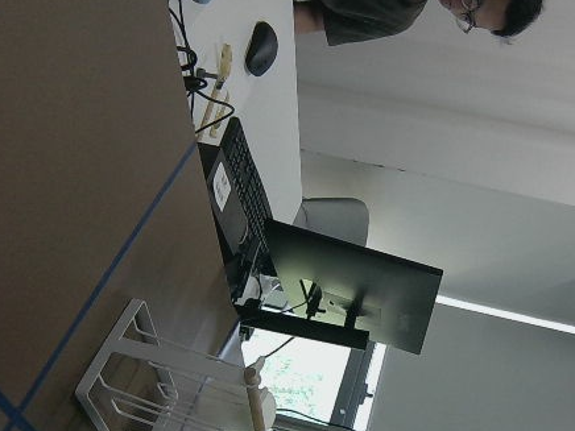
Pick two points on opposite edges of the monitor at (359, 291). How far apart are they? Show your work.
Actual span ≈ 31.3 cm
Opposite edges: (274, 266), (431, 312)
Span in the image = √((431 − 274)² + (312 − 266)²) = 164 px
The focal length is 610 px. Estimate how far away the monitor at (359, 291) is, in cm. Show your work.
Depth = focal length × actual span ÷ span in the image = 610 × 31.3 ÷ 164 = 116.4 cm
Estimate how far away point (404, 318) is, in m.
1.227
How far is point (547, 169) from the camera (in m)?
2.405
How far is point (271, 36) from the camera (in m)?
1.178
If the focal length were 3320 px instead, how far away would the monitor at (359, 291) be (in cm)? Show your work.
Depth = focal length × actual span ÷ span in the image = 3320 × 31.3 ÷ 164 = 633.6 cm
